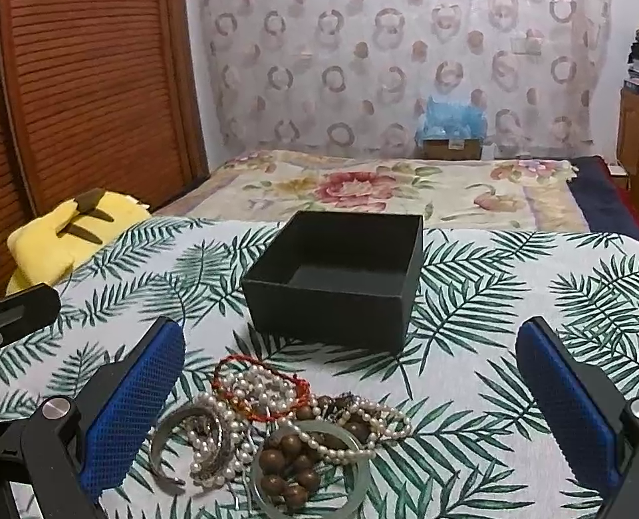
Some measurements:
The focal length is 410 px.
which one is more distant the point at (281, 252) or the point at (527, 51) the point at (527, 51)
Find the depth of the point at (443, 484). Answer in mm. A rough figure will do. 207 millimetres
Could you estimate how far the point at (541, 260) is from the camera (mm)? A rough figure will do. 373 millimetres
Let me know the depth of the point at (219, 51). Answer in mm. A rough figure will do. 2190 millimetres
